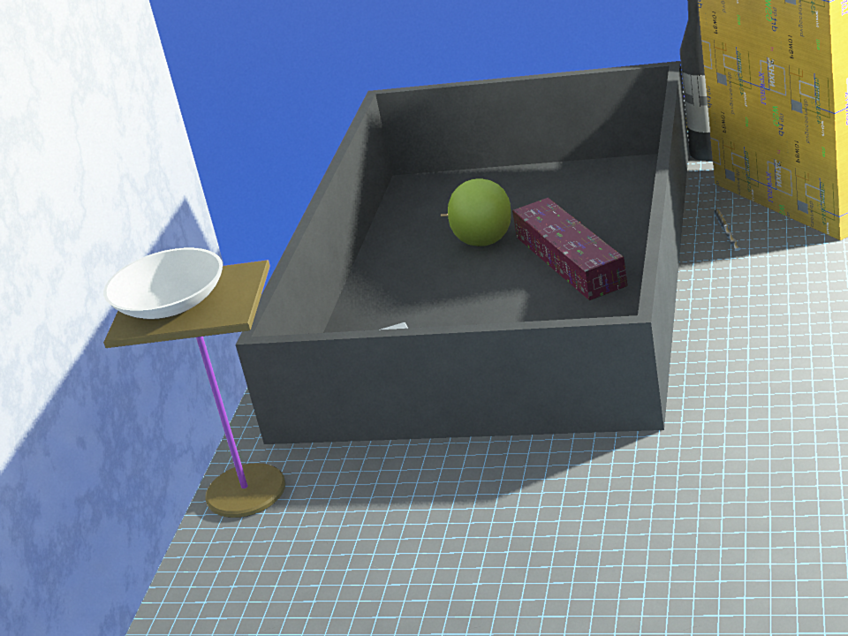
<question>is the box near [570, 248] nearer to camera compared to the bowl near [163, 283]
Answer yes or no.</question>
<answer>no</answer>
<question>Camera-to-point at [355, 125] range? Tell me briefly.</question>
<answer>1.87m from the camera.</answer>
<question>Which one's further back, the point at [110, 200] or the point at [639, 601]? Answer in a sentence.</question>
<answer>It would be the point at [110, 200].</answer>
<question>Now determine: the point at [646, 113] or the point at [163, 328], which is farther from the camera? Answer in a sentence.</question>
<answer>The point at [646, 113] is more distant.</answer>
